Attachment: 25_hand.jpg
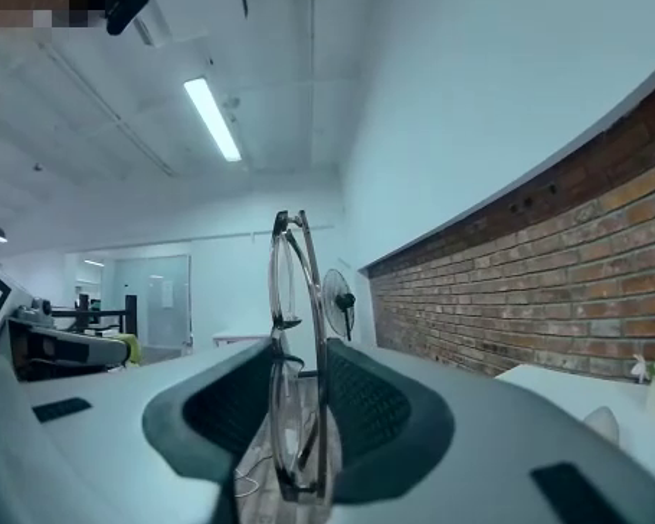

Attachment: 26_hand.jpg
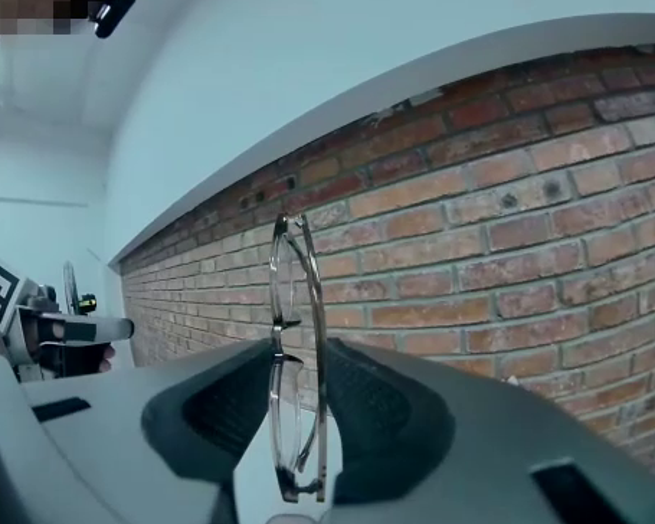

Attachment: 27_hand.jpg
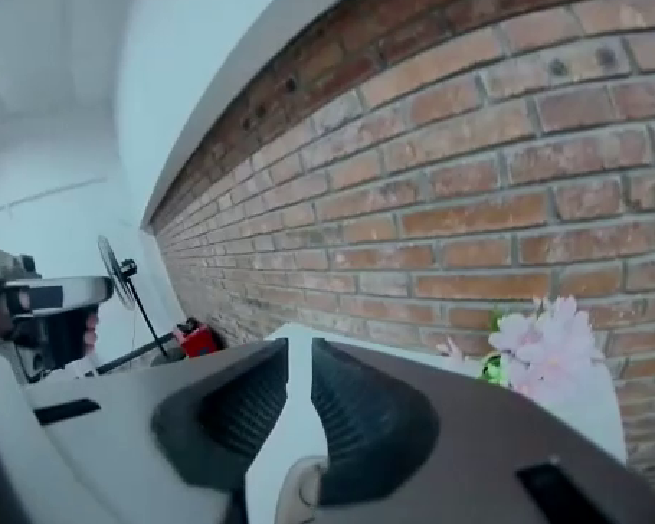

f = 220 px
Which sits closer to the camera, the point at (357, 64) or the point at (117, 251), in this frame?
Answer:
Measured from the camera, the closer of the point at (357, 64) and the point at (117, 251) is the point at (357, 64).
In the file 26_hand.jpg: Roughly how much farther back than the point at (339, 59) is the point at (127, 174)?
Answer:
From the viewpoint, the point at (127, 174) is farther than the point at (339, 59) by approximately 0.71 m.
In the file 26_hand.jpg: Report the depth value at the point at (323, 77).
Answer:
The camera sees the point at (323, 77) at a depth of 0.30 m.
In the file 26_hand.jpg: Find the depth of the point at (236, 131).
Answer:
The point at (236, 131) lies at roughly 0.42 m from the camera.
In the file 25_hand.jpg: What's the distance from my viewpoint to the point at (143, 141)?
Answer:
The camera sees the point at (143, 141) at a depth of 2.02 m.
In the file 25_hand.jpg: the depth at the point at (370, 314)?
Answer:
From where the picture was taken, the point at (370, 314) is about 2.87 m away.
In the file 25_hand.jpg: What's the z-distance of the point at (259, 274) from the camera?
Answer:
The z-distance from the camera to the point at (259, 274) is 2.89 m.
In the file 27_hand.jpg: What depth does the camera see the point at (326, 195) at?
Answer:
The point at (326, 195) sits 0.44 m from the camera.
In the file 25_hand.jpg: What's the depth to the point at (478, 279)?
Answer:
Relative to the camera, the point at (478, 279) sits at a depth of 0.99 m.
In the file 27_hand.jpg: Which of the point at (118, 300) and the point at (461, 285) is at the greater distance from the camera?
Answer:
Out of the point at (118, 300) and the point at (461, 285), the one further from the camera is the point at (118, 300).
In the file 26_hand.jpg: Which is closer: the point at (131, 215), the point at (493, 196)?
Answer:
Measured from the camera, the closer of the point at (131, 215) and the point at (493, 196) is the point at (493, 196).
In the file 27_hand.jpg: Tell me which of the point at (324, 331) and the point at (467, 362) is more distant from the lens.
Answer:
Between the point at (467, 362) and the point at (324, 331), the one that lies farther from the camera is the point at (324, 331).
